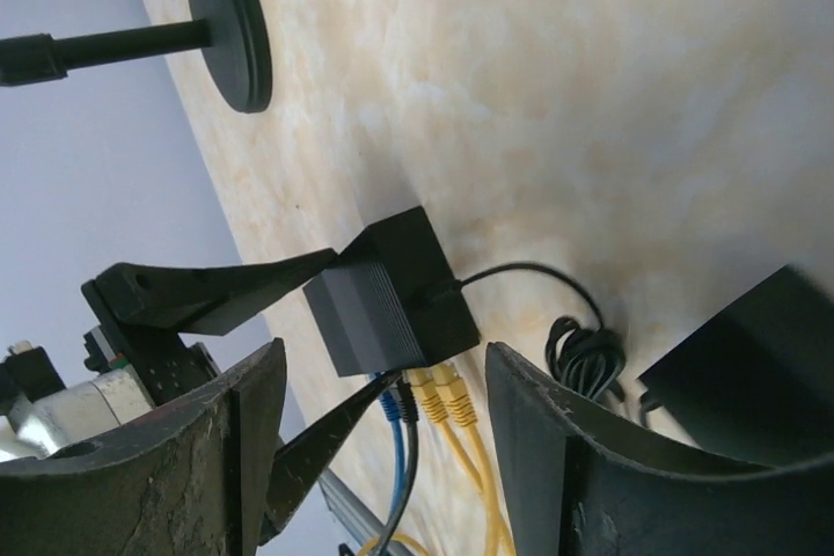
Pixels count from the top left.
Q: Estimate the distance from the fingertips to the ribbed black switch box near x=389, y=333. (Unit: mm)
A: 87
